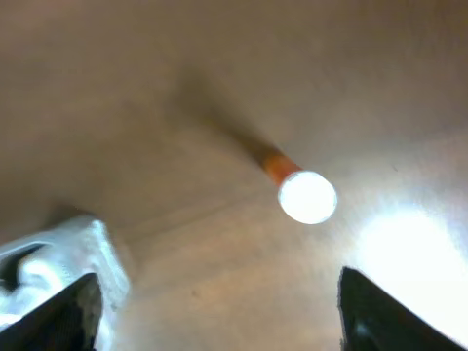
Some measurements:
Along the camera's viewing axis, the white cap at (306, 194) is 21.5 centimeters out.
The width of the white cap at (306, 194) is 3.9 centimeters.
